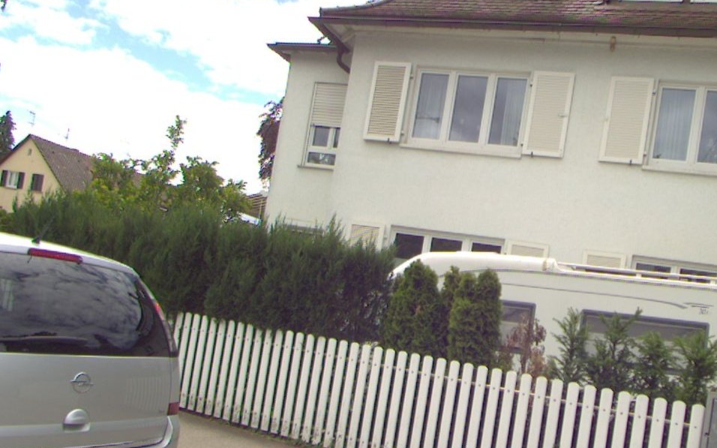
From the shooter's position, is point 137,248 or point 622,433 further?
point 137,248

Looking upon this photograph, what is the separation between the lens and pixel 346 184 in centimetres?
1424

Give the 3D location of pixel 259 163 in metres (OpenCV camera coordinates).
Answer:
(-5.05, -2.97, 40.56)

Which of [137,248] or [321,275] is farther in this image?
[137,248]

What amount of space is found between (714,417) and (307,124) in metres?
12.2

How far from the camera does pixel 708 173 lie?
11491 millimetres

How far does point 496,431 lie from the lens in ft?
19.8

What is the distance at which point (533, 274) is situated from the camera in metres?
9.10

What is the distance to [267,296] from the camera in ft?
25.6

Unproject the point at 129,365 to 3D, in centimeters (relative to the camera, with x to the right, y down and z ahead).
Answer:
(-121, 73, 409)

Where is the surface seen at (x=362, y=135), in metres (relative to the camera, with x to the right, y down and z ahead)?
(0.11, -1.58, 14.29)

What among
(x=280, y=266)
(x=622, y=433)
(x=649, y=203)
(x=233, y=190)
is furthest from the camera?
(x=233, y=190)

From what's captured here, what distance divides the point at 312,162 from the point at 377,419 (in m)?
9.53

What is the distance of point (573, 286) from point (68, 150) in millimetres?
62703

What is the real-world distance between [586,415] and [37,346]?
3.85 meters

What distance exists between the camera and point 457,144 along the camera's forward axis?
13.5 m

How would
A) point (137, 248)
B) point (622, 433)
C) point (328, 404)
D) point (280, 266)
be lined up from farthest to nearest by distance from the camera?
point (137, 248) → point (280, 266) → point (328, 404) → point (622, 433)

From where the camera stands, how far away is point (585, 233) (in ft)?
40.0

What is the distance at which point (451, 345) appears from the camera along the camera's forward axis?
694 centimetres

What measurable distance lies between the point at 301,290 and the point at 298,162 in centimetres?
869

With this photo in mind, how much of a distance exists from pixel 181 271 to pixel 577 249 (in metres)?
6.71

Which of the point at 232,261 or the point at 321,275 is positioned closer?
the point at 321,275

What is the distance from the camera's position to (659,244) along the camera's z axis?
38.3ft
